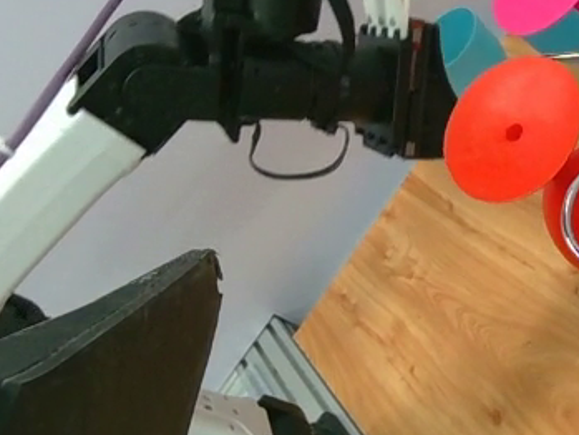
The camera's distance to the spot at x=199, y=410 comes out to 24.9 inches.
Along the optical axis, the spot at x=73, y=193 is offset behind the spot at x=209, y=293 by 13.2 inches.
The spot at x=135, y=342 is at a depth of 4.5 inches.
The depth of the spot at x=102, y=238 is 34.9 inches.
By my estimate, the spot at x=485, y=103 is 13.3 inches from the camera.
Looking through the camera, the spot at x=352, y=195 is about 38.6 inches away.
